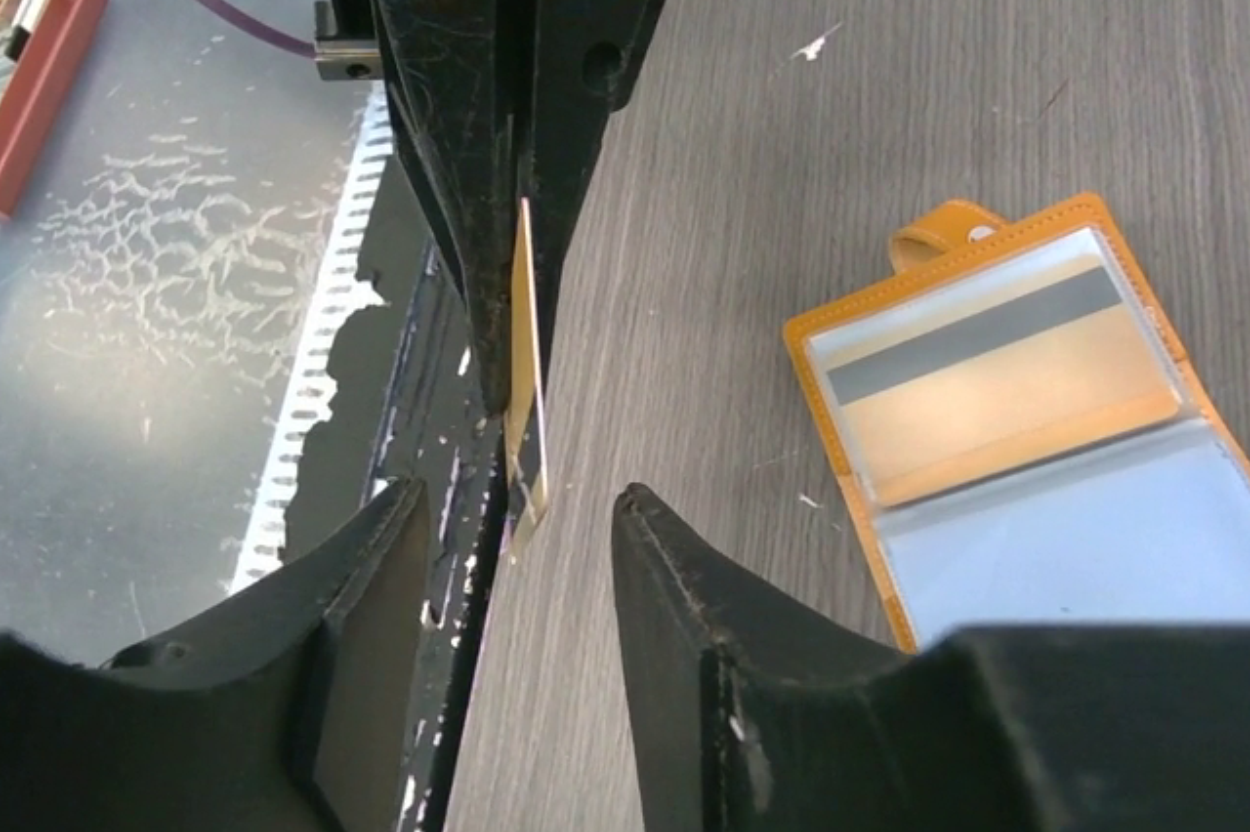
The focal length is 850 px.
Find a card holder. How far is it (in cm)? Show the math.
Position in the image: (1049, 481)
Edge pixels: (873, 572), (1196, 381)
Size in pixels = sqrt((1196 - 873)**2 + (572 - 381)**2) = 375 px
Real size ~ 10.4 cm
Distance from the camera = focal length * real size / size in pixels = 850 * 10.4 / 375 = 23.6 cm
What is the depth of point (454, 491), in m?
0.351
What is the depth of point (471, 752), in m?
0.308
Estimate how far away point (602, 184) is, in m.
0.373
